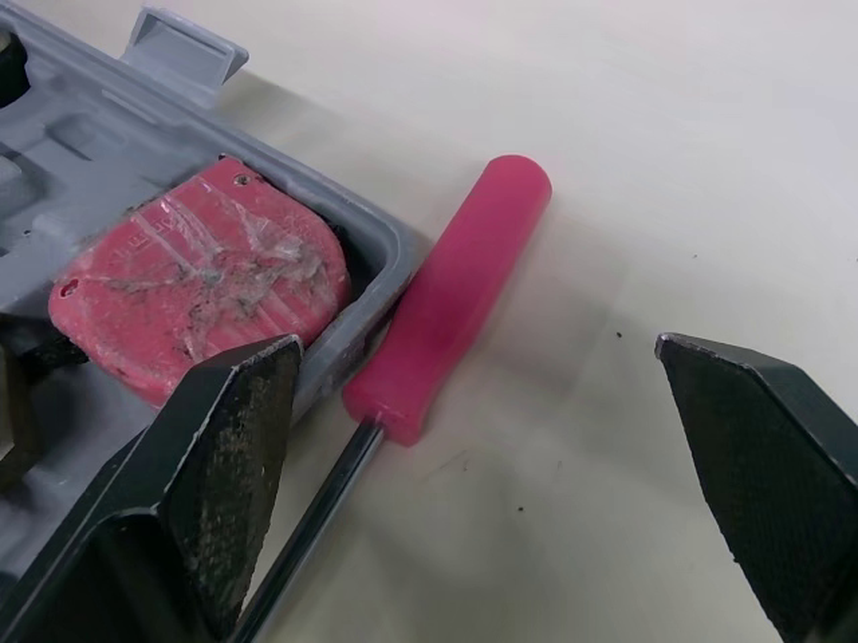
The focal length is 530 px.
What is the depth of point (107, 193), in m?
0.149
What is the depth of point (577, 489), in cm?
12.1
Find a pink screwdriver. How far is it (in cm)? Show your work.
Position in the image: (451, 315)
Edges: (350, 382), (421, 423)
Apparent span = √((421 − 350)² + (423 − 382)²) = 82 px
True span ≈ 1.8 cm
Distance from the camera = focal length × true span / apparent span = 530 × 1.8 / 82 = 11.6 cm
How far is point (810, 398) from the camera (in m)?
0.067
